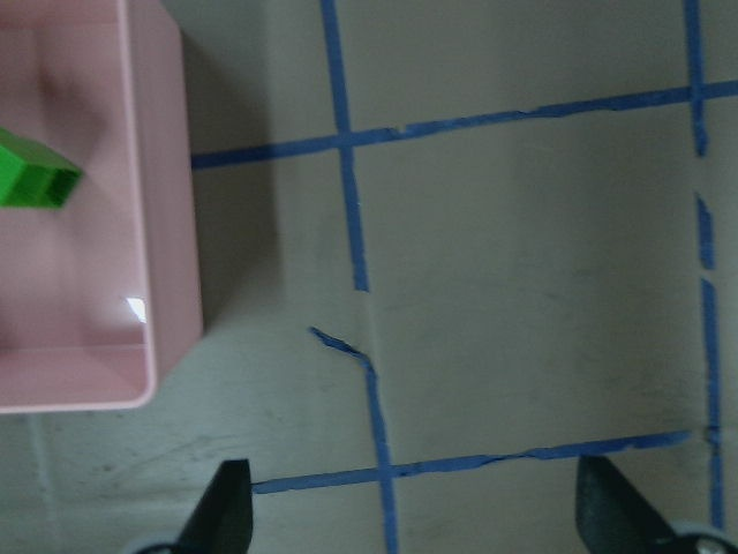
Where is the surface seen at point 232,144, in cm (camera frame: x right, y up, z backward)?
(-9.5, 9.0, -36.6)

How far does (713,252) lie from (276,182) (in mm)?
305

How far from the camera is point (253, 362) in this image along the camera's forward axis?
0.384m

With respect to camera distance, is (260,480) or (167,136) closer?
(167,136)

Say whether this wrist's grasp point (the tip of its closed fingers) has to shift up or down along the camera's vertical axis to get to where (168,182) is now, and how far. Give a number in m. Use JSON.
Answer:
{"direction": "up", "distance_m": 0.112}

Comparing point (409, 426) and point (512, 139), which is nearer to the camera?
point (512, 139)

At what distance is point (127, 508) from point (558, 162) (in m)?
0.399

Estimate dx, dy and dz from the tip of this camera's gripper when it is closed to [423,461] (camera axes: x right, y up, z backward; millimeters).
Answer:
(26, -76, -231)

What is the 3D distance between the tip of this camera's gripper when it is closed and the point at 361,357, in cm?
22.3

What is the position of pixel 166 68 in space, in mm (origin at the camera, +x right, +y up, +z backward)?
(-122, 124, -320)

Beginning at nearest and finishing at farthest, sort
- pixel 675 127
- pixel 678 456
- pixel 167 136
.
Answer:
1. pixel 167 136
2. pixel 675 127
3. pixel 678 456

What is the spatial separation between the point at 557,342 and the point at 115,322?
313 mm

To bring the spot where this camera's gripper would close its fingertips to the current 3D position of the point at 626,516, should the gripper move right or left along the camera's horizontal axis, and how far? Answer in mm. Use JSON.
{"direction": "right", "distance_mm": 44}

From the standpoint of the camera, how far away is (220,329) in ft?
1.252

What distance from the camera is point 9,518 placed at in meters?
0.402

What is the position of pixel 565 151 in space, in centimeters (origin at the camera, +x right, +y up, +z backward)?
(13.1, 8.5, -36.2)

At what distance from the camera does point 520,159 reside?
0.363m

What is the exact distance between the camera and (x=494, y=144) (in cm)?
36.3

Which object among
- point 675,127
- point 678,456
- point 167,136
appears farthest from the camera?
point 678,456

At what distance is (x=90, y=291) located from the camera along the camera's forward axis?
378 mm

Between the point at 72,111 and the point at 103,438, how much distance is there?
233 millimetres

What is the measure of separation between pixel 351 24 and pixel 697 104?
23.7 cm

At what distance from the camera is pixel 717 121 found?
358 mm

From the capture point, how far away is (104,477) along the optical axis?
15.62 inches

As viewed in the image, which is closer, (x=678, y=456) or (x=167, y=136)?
(x=167, y=136)

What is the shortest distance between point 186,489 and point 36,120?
0.925 feet

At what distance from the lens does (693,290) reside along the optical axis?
372 millimetres
